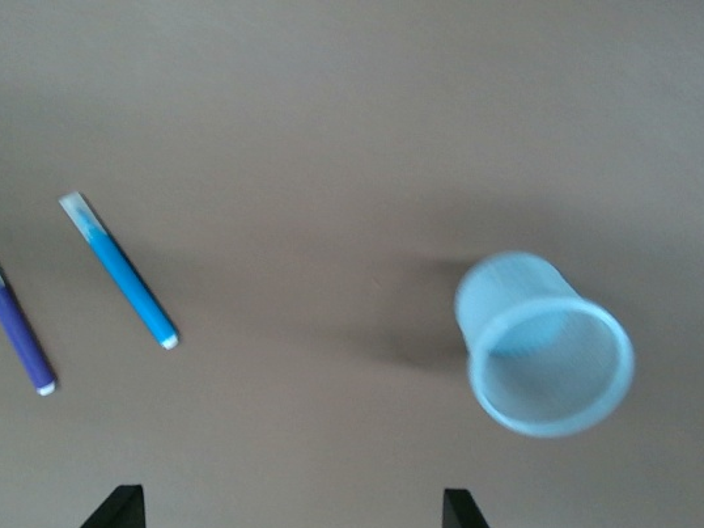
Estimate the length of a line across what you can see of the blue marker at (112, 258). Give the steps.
Actual size: about 13.8 cm
Endpoints: (67, 195), (175, 346)
Size in the image = sqrt((175 - 67)^2 + (346 - 195)^2) = 186 px
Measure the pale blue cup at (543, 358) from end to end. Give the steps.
Actual size: about 12.8 cm
Endpoints: (458, 287), (609, 413)
Size in the image = sqrt((609 - 458)^2 + (413 - 287)^2) = 197 px
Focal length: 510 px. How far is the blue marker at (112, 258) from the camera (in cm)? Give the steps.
Depth = focal length * actual size / size in the image = 510 * 13.8 / 186 = 37.8 cm
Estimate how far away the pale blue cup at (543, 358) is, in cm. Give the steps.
Depth = focal length * actual size / size in the image = 510 * 12.8 / 197 = 33.1 cm
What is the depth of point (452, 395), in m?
0.415
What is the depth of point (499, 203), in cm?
35.0
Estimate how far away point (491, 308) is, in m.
0.307
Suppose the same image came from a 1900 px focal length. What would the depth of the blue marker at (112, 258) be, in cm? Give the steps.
Depth = focal length * actual size / size in the image = 1900 * 13.8 / 186 = 141.0 cm
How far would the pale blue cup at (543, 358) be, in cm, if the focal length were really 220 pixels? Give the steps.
Depth = focal length * actual size / size in the image = 220 * 12.8 / 197 = 14.3 cm
